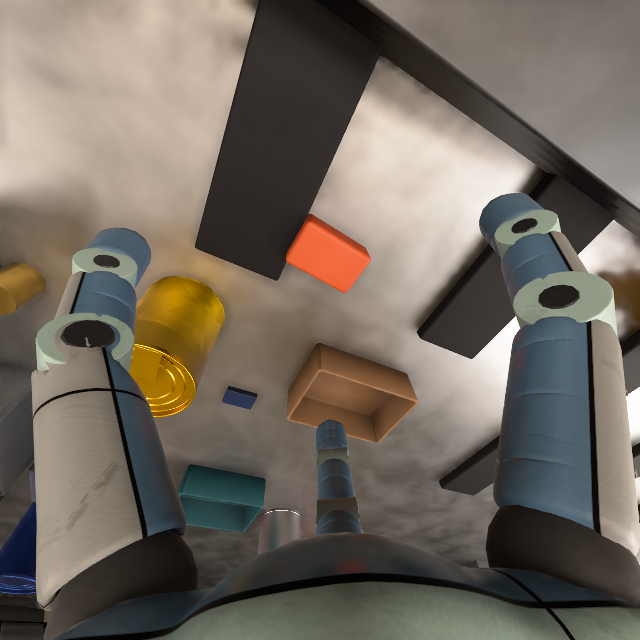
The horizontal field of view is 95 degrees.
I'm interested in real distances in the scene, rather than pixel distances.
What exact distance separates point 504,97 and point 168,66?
6.51 inches

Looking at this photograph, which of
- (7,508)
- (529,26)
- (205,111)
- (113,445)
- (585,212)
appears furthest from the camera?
(7,508)

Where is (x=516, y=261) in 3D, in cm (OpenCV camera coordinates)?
(5.5, -1.6, 8.2)

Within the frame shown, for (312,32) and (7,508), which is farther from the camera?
(7,508)

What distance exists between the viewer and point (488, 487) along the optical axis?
16.88 inches

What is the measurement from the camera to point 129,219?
0.637 feet

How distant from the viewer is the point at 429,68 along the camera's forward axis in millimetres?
134

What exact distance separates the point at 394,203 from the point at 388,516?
48.1cm

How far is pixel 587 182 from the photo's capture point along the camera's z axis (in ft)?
0.53

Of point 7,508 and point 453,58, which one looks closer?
point 453,58

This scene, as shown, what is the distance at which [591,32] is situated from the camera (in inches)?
4.67

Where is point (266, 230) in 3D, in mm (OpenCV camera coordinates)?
(-35, -58, 191)

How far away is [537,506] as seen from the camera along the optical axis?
0.04 metres

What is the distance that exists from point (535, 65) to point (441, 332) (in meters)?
0.17

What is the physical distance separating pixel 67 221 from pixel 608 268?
15.64 inches

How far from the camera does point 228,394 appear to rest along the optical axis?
284mm

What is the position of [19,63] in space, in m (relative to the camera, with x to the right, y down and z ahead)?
(-0.153, -0.130, 0.149)

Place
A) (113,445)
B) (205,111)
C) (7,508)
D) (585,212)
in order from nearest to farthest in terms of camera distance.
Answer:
1. (113,445)
2. (205,111)
3. (585,212)
4. (7,508)

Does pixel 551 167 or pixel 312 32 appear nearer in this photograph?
pixel 312 32

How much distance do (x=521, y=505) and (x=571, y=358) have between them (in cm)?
2.8

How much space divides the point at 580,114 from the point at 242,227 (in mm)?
181

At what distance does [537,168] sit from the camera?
188mm

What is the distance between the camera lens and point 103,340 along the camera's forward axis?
66 millimetres
